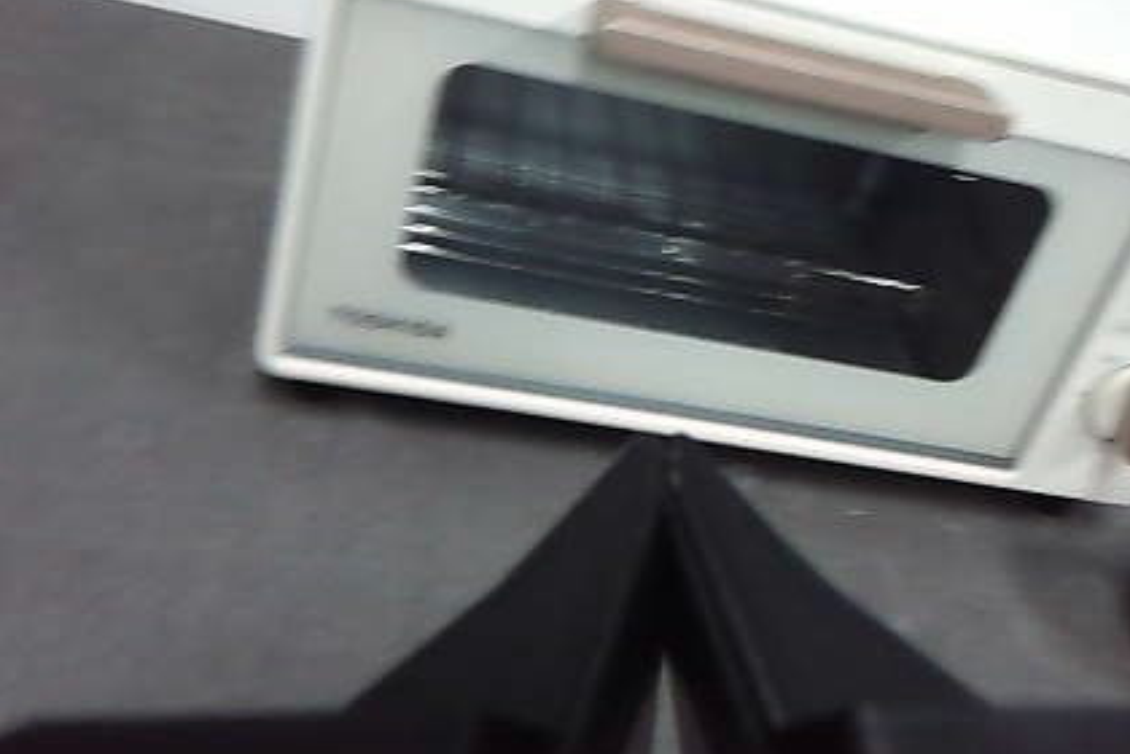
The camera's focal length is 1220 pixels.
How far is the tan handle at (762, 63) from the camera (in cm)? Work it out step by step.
Real size ≈ 13.4 cm
Endpoints: (592, 23), (1011, 122)
Size in pixels = √((1011 - 592)² + (122 - 23)²) = 431 px
Depth = focal length · real size / size in pixels = 1220 · 13.4 / 431 = 37.9 cm
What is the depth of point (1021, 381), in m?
0.469
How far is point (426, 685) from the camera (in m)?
0.082
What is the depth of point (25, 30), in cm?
65.0
